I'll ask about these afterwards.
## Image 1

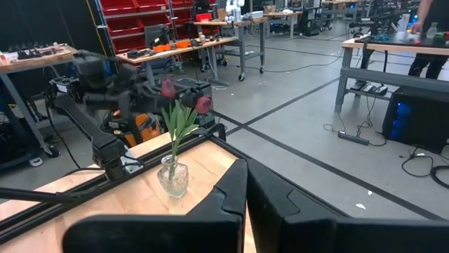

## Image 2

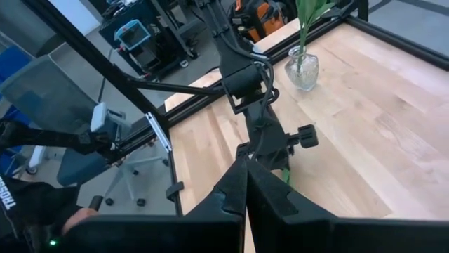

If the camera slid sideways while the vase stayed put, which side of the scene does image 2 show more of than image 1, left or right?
left

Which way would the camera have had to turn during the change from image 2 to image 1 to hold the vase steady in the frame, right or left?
left

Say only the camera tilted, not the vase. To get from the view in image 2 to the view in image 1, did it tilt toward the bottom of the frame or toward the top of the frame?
toward the top of the frame

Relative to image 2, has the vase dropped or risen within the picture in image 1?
dropped

